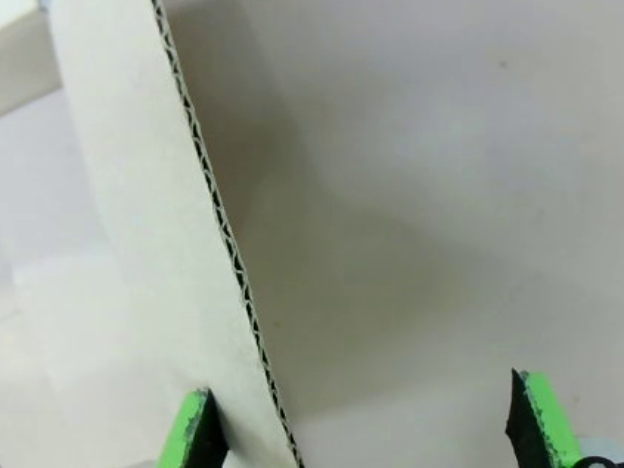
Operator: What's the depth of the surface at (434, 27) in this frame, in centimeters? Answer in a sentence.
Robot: Relative to the camera, the surface at (434, 27) sits at a depth of 28.1 centimeters.
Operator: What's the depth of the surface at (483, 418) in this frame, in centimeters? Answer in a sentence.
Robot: Relative to the camera, the surface at (483, 418) sits at a depth of 30.7 centimeters.
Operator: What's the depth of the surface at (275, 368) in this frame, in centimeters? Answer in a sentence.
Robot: Relative to the camera, the surface at (275, 368) sits at a depth of 31.5 centimeters.
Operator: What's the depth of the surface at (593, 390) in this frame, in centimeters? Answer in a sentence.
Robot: Relative to the camera, the surface at (593, 390) sits at a depth of 29.8 centimeters.
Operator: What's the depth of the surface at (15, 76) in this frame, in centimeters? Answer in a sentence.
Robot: Relative to the camera, the surface at (15, 76) sits at a depth of 24.6 centimeters.
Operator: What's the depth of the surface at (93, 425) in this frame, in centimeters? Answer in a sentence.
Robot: Relative to the camera, the surface at (93, 425) sits at a depth of 32.2 centimeters.
